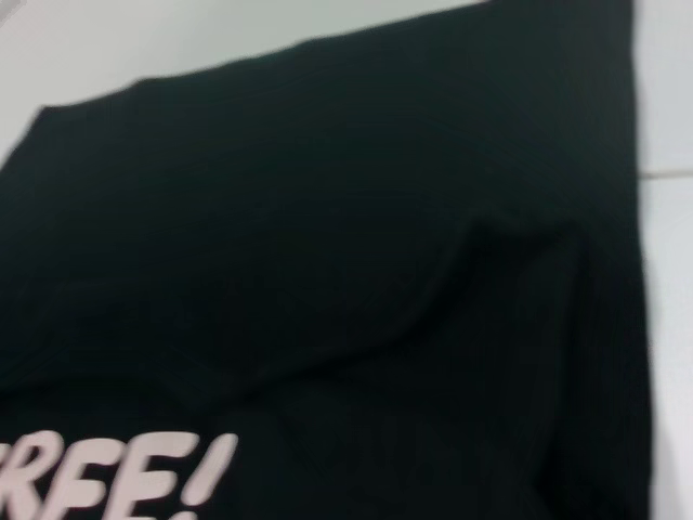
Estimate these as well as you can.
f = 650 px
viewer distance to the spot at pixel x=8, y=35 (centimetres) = 88.7
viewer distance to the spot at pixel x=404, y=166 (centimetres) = 39.7
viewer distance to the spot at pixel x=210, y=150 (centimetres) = 49.4
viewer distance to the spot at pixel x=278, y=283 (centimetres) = 36.9
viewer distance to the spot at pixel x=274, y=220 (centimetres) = 40.8
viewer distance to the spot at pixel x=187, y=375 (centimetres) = 34.5
